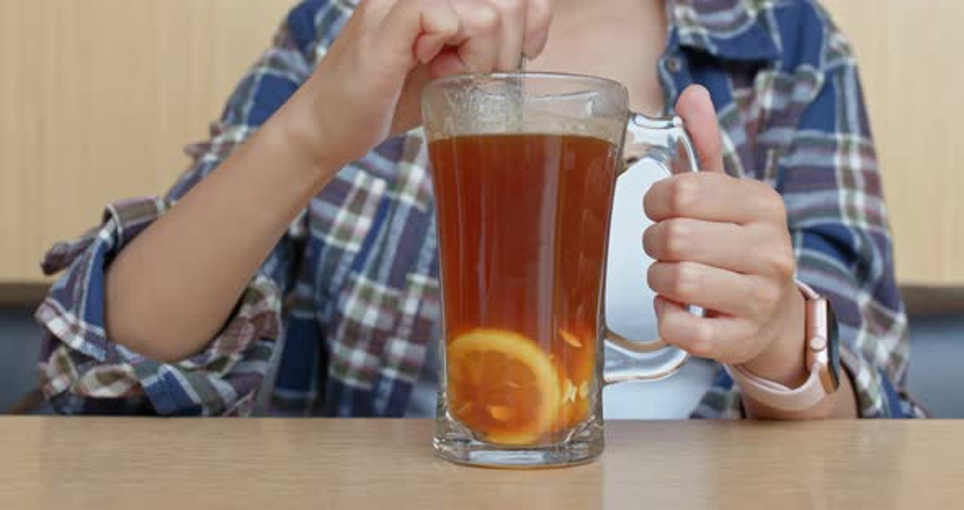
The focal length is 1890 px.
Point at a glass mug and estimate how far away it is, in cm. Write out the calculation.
Pixel: (533, 262)
Edges: (526, 465), (543, 76)
Size in pixels = √((543 - 526)² + (465 - 76)²) = 389 px
Actual size ≈ 17.9 cm
Depth = focal length · actual size / size in pixels = 1890 · 17.9 / 389 = 87.0 cm
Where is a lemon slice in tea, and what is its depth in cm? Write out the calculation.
Pixel: (502, 386)
Edges: (458, 337), (544, 432)
Size in pixels = √((544 - 458)² + (432 - 337)²) = 128 px
Actual size ≈ 5.9 cm
Depth = focal length · actual size / size in pixels = 1890 · 5.9 / 128 = 87.1 cm
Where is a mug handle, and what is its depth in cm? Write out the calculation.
Pixel: (669, 159)
Edges: (636, 378), (662, 120)
Size in pixels = √((662 - 636)² + (378 - 120)²) = 259 px
Actual size ≈ 13.0 cm
Depth = focal length · actual size / size in pixels = 1890 · 13.0 / 259 = 94.9 cm
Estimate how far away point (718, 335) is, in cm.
96.5
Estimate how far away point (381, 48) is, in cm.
95.6
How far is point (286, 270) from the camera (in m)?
1.42
